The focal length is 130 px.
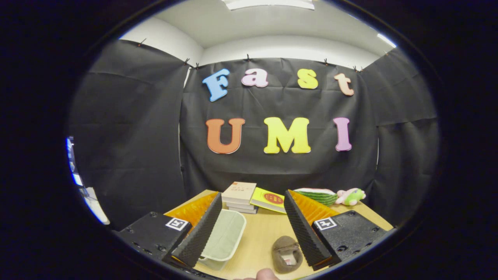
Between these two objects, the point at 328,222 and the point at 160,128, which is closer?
the point at 328,222

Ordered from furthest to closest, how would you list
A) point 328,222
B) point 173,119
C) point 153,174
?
point 173,119 > point 153,174 > point 328,222

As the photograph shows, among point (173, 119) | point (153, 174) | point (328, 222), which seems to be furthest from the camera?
point (173, 119)

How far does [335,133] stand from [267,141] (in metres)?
0.559

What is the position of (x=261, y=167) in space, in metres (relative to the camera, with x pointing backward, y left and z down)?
(-0.959, -0.062, 0.199)

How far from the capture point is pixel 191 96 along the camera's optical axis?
3.414ft

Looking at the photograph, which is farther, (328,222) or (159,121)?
(159,121)

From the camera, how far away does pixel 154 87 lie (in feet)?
2.382

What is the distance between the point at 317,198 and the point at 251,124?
74.8 centimetres

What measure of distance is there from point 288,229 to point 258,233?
146 millimetres

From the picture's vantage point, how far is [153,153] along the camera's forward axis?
2.558ft

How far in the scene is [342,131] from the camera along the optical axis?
0.847 m

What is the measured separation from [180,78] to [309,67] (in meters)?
1.255

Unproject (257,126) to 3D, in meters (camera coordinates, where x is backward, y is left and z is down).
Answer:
(-0.962, -0.030, -0.169)

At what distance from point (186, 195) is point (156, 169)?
473 mm

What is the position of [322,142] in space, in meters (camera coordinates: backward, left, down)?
(-0.881, -0.529, -0.019)

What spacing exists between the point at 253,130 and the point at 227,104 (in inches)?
13.25

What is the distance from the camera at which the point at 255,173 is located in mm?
966

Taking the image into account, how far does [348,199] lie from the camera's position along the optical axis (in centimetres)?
52.9

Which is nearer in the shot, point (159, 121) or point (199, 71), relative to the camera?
point (159, 121)

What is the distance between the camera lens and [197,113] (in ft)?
3.449

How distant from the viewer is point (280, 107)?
930 millimetres

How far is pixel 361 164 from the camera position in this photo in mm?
816
